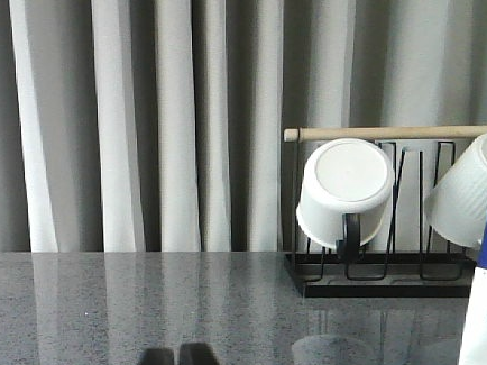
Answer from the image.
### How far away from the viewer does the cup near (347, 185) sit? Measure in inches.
21.4 in

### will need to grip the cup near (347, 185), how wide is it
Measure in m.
0.084 m

